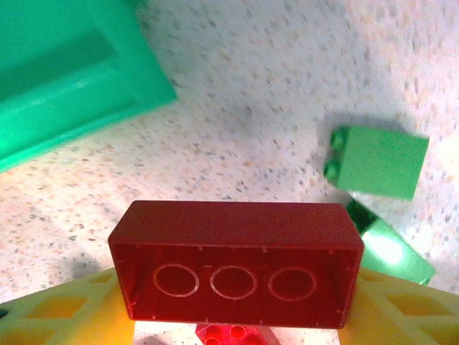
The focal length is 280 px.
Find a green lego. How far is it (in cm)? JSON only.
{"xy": [375, 161], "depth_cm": 13.5}
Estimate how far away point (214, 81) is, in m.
0.146
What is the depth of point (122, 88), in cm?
11.1
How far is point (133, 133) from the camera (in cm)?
15.4
